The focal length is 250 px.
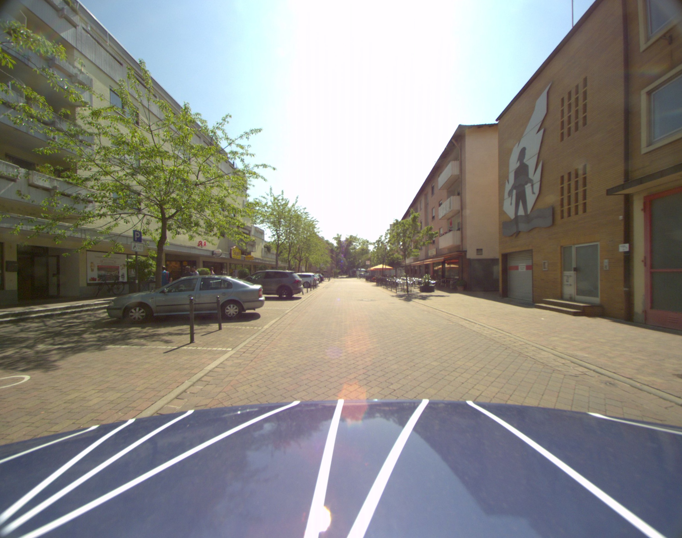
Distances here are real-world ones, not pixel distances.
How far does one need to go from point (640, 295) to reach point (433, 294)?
11.0m

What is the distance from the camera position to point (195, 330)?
717 cm

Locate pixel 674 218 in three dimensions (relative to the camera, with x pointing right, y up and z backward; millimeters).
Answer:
(8026, 1204, -6063)

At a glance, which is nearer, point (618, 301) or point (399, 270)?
point (618, 301)

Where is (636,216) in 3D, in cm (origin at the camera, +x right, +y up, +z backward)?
(807, 142, -688)

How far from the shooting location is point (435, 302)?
13.7 meters

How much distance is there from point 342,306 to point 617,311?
9472 millimetres

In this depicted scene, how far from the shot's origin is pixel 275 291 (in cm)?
1376

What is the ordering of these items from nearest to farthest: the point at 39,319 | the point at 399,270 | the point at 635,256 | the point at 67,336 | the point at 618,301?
1. the point at 67,336
2. the point at 635,256
3. the point at 618,301
4. the point at 39,319
5. the point at 399,270

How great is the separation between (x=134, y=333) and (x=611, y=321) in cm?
1388

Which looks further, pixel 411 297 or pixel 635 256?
pixel 411 297

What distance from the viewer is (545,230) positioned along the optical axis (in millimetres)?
10437

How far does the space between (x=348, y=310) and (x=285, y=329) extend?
3.85 meters

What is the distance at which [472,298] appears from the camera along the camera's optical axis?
579 inches

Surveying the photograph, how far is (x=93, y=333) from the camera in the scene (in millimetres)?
6741

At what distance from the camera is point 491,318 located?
8.59 meters

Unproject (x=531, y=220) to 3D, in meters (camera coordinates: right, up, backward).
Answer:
(8.52, 2.16, -11.24)

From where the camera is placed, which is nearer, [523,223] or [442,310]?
[442,310]

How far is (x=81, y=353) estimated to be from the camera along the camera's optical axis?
5.12 m

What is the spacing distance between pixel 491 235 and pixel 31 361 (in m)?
22.6

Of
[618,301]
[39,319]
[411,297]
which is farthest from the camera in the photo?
[411,297]

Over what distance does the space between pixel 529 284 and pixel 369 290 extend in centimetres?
1250

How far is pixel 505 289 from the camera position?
13757mm
